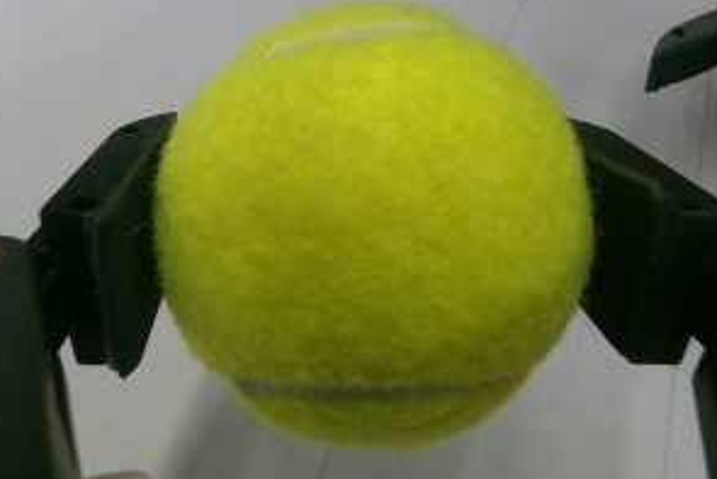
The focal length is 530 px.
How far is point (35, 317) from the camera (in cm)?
6.3
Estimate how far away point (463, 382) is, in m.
0.073
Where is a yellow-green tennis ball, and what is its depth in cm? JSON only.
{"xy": [375, 203], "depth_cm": 6.8}
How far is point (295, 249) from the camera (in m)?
0.070
